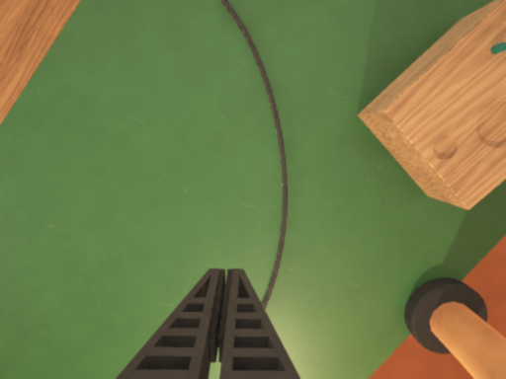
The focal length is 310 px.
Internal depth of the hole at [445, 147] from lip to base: 4 mm
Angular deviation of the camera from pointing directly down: 10 degrees
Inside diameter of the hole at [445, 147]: 22 mm
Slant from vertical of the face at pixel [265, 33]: 90 degrees
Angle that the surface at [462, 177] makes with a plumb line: 90 degrees
